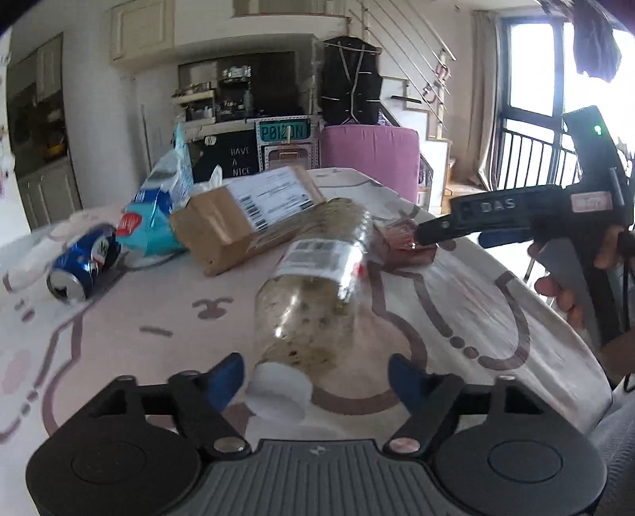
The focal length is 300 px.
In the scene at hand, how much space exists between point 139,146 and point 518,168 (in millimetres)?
3433

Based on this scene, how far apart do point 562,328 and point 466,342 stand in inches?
3.64

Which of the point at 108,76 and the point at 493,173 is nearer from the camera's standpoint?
the point at 108,76

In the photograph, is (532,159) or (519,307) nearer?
(519,307)

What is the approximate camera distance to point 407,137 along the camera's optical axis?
186.0 cm

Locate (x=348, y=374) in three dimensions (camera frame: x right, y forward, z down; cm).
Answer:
(1.7, 16.2, 4.8)

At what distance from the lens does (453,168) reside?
2727mm

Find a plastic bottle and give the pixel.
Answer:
(314, 290)

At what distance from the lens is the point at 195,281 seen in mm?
251

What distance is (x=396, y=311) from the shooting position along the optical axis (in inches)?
8.20

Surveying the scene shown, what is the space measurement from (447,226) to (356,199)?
0.25m

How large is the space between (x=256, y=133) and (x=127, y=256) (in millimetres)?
1882

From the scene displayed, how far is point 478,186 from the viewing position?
101.27 inches

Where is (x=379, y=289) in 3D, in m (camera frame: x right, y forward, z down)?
(0.048, 0.229, 0.001)

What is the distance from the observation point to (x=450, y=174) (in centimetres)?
273.6

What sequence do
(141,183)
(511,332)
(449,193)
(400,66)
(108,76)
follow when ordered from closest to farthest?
(511,332)
(108,76)
(400,66)
(141,183)
(449,193)

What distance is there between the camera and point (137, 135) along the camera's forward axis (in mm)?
1832

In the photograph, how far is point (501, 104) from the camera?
6.956ft
